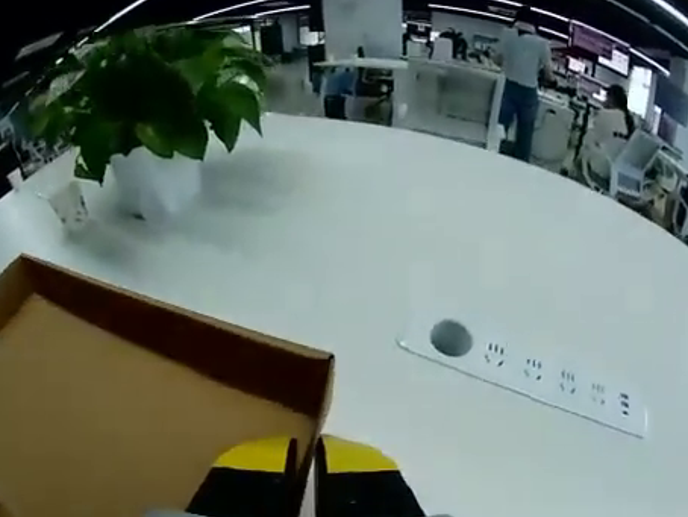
Q: Which object has the greater depth, the point at column 249, row 375 or the point at column 532, row 475?
A: The point at column 532, row 475.
Q: What is the depth value of the point at column 300, row 288?
A: 327 millimetres.
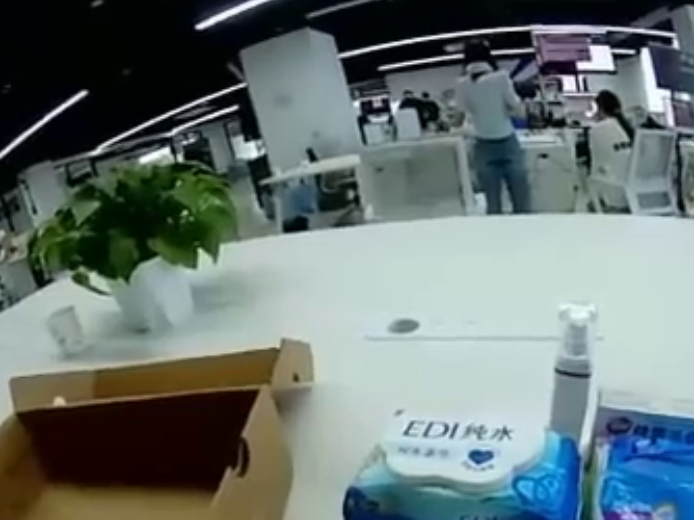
Q: Which object has the greater depth, the point at column 59, row 464 or the point at column 408, row 119?
A: The point at column 408, row 119.
Q: What is the depth value of the point at column 476, row 446?
A: 240 millimetres.
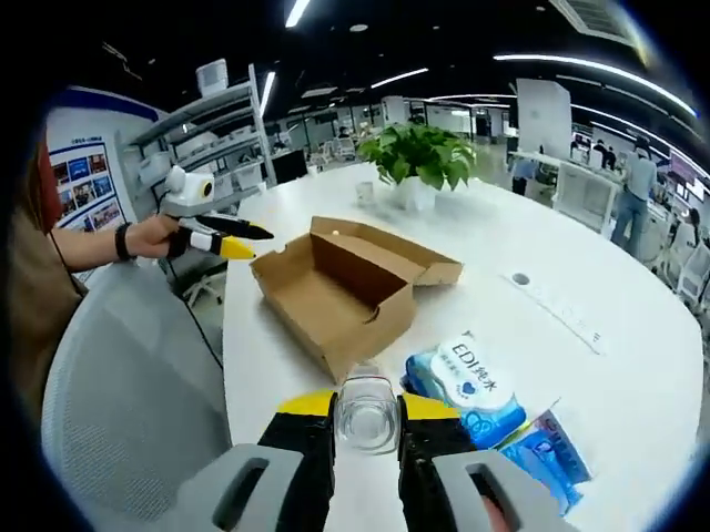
Q: Which object has the greater depth, the point at column 232, row 365 or the point at column 473, row 371?
A: The point at column 232, row 365.
Q: What is the depth value of the point at column 432, row 114?
A: 4794 millimetres.
